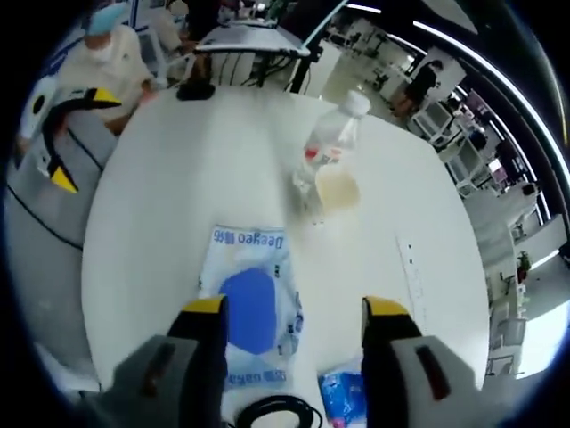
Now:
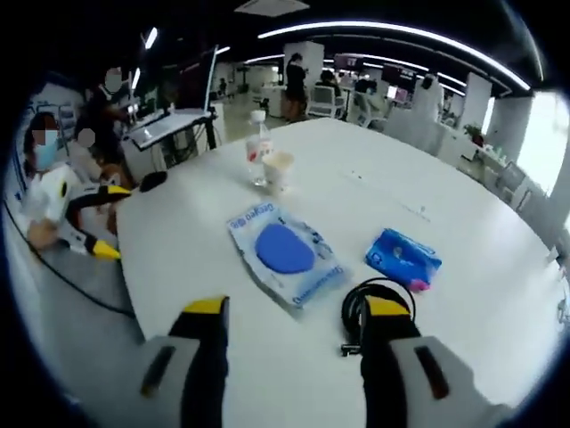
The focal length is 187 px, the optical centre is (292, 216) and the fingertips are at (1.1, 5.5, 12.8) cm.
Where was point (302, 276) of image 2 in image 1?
[240, 356]
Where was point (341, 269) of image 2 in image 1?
[285, 377]
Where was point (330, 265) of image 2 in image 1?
[279, 365]
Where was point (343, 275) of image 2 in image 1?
[280, 384]
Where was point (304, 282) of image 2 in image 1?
[237, 364]
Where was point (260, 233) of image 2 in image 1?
[239, 271]
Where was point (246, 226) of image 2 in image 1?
[231, 247]
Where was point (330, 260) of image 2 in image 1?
[283, 361]
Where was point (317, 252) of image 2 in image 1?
[279, 343]
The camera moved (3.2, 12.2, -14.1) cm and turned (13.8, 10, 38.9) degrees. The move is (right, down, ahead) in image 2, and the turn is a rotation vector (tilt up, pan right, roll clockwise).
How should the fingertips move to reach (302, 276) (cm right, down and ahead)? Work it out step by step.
Same point in image 1: (240, 356)
Lens distortion: too large to triangulate
Depth by eye ≈ 26.3 cm
Right of the camera ≈ 1.4 cm
Down from the camera ≈ 8.9 cm
Offset = (right, down, depth) - fingertips = (1.4, 8.9, 26.3) - (1.1, 5.5, 12.8) = (0.3, 3.4, 13.5) cm
Between the fingers? no
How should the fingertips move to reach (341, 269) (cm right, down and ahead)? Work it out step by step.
Same point in image 1: (285, 377)
Lens distortion: too large to triangulate
Depth by eye ≈ 26.2 cm
Right of the camera ≈ 7.2 cm
Down from the camera ≈ 7.9 cm
Offset = (right, down, depth) - fingertips = (7.2, 7.9, 26.2) - (1.1, 5.5, 12.8) = (6.1, 2.4, 13.4) cm
Between the fingers? no
